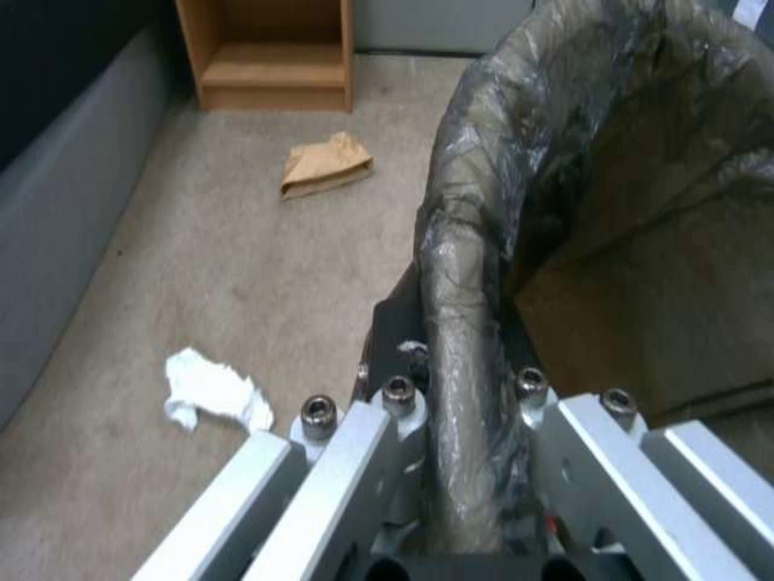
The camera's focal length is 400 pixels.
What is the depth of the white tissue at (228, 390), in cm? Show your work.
True size ~ 13.0 cm
Edges: (170, 388), (261, 392)
Apparent size = sqrt((261 - 170)**2 + (392 - 388)**2) = 91 px
Distance from the camera = focal length * true size / apparent size = 400 * 13.0 / 91 = 57.1 cm
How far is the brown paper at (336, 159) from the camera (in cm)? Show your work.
True size ~ 17.7 cm
Edges: (284, 177), (365, 150)
Apparent size = sqrt((365 - 284)**2 + (177 - 150)**2) = 85 px
Distance from the camera = focal length * true size / apparent size = 400 * 17.7 / 85 = 83.3 cm
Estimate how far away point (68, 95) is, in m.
0.635
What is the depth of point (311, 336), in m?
0.631
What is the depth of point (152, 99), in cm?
93.2
